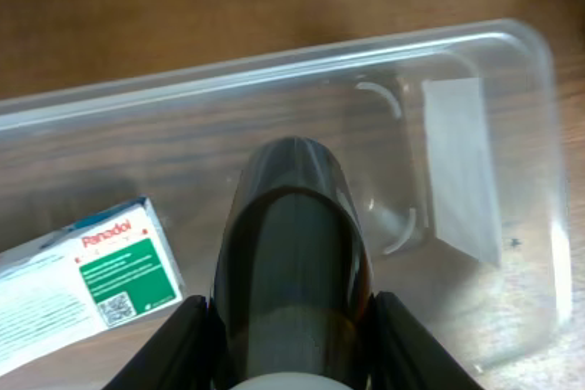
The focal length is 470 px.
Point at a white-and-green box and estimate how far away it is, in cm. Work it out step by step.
Location: (23, 304)
Edge pixels: (3, 252), (47, 354)
Apparent span = √((47 - 3)² + (354 - 252)²) = 111 px
Actual span ≈ 5.1 cm
Distance = focal length · actual span / apparent span = 470 · 5.1 / 111 = 21.6 cm
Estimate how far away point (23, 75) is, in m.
0.229
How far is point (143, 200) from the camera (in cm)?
22.7
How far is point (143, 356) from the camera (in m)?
0.069
